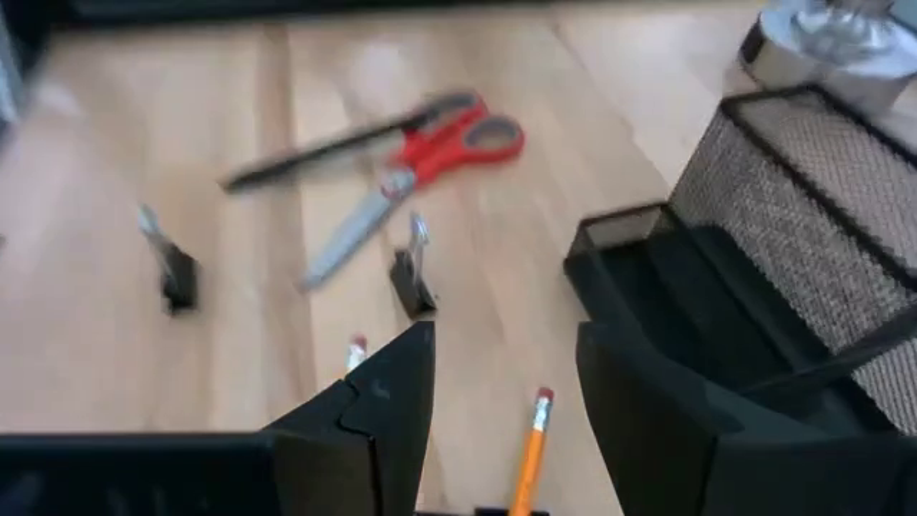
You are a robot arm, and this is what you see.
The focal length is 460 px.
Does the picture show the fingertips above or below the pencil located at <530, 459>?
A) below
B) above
B)
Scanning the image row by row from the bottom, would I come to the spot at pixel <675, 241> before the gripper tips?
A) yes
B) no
B)
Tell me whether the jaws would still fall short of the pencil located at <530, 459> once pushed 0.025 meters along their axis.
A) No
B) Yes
B)
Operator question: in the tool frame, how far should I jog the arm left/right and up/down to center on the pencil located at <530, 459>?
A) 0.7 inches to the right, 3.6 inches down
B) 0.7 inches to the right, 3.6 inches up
A)
